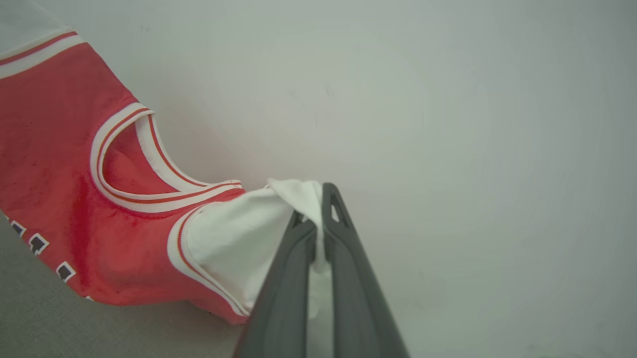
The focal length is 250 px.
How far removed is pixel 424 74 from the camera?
25.1 cm

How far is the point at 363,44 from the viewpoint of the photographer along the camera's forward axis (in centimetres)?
25.7

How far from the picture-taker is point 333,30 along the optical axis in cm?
26.1

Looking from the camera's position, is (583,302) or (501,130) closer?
(501,130)

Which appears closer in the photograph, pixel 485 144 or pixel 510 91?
pixel 510 91

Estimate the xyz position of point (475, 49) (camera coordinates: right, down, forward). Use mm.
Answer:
(152, -121, 227)

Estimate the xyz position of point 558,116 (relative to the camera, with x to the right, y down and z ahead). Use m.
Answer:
(0.235, -0.058, 0.225)

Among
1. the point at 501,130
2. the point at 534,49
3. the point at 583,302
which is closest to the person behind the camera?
the point at 534,49

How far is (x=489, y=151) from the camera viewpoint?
0.269 metres

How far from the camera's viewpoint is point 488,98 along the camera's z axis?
24.0 centimetres

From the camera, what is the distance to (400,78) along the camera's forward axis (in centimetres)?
26.2

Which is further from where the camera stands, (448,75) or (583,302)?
(583,302)

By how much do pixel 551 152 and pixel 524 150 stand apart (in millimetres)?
24

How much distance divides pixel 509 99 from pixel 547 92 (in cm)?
3.2

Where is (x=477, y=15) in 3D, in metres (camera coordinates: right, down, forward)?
(0.148, -0.149, 0.216)

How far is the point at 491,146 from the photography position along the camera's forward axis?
26.4 centimetres

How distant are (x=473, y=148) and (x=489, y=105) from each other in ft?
0.169

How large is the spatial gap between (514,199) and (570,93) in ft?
0.412

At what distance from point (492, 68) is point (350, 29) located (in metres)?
0.147

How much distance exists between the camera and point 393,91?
0.273 meters

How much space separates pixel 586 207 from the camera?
25.0 centimetres

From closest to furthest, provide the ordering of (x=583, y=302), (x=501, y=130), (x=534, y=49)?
1. (x=534, y=49)
2. (x=501, y=130)
3. (x=583, y=302)

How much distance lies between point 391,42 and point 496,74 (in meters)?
0.107
